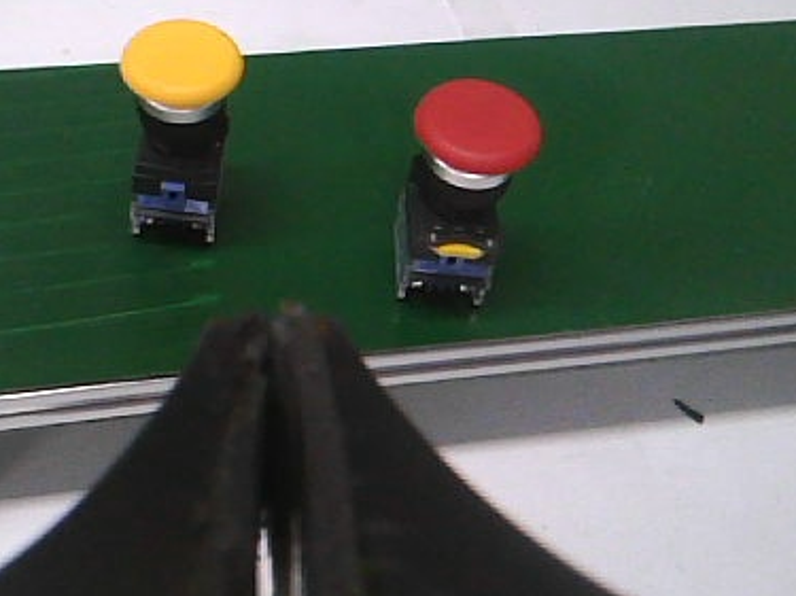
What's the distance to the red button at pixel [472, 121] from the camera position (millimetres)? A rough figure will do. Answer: 316 millimetres.
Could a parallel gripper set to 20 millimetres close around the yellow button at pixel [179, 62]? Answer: No.
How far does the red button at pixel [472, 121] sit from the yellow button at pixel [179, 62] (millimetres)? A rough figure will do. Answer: 91 millimetres.
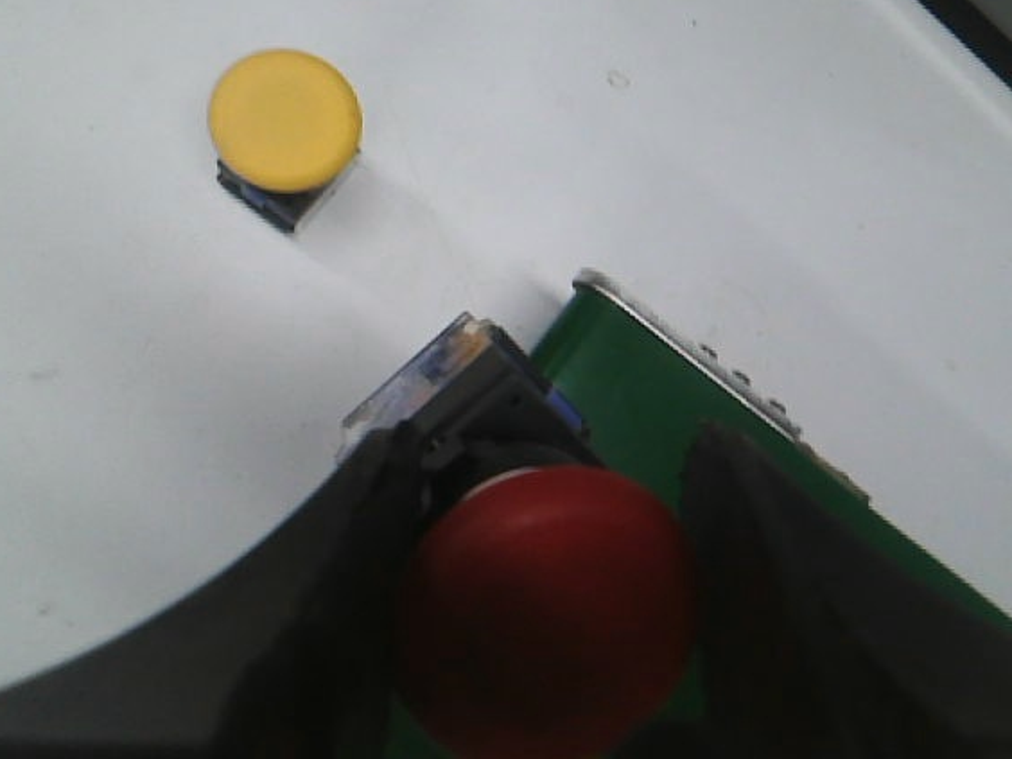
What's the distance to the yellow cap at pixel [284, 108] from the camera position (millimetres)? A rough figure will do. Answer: 232 millimetres.
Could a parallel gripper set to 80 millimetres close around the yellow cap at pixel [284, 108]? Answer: Yes.
